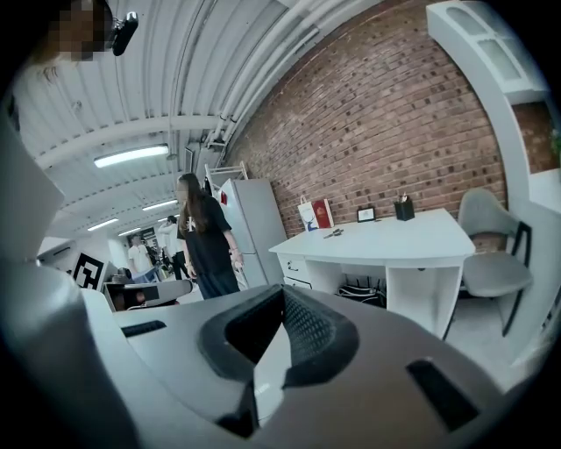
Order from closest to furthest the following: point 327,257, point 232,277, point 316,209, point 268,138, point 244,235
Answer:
1. point 327,257
2. point 232,277
3. point 316,209
4. point 244,235
5. point 268,138

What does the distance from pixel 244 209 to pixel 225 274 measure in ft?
2.211

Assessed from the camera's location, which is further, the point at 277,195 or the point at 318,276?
the point at 277,195

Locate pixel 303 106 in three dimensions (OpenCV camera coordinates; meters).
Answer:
(0.213, -1.140, 1.040)

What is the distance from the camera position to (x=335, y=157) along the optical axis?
3.339 ft

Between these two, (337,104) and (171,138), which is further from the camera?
(171,138)

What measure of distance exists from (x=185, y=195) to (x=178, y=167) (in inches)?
110.68

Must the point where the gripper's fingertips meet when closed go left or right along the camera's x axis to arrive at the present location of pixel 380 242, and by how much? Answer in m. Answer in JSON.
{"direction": "right", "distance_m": 0.474}

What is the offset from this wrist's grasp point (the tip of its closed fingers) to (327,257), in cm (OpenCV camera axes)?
(24.7, 12.9, 56.1)

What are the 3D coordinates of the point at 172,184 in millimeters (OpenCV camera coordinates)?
(-3358, -1175, 3287)

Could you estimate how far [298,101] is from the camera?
3.458ft

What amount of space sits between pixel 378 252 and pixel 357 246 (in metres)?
0.129

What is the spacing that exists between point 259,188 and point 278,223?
18.89 inches

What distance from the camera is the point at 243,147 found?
2000 mm

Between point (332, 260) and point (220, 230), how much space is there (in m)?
0.877

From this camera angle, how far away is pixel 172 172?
268.4 cm

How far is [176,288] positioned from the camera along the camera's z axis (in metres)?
0.172

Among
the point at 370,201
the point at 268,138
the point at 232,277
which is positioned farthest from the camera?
the point at 268,138

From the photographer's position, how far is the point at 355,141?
0.854 meters

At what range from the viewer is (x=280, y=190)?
1.653 m

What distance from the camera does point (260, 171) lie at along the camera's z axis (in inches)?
72.17

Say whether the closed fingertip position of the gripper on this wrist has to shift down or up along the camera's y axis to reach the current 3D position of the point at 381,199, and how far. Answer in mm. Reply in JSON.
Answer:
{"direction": "up", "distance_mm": 229}

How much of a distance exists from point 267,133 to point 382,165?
1.375 m

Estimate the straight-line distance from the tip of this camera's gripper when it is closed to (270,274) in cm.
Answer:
144.6

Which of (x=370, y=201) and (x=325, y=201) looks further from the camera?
(x=325, y=201)

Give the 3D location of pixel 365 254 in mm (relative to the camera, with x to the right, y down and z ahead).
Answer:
(355, 135, 497)

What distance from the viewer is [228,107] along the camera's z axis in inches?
49.86
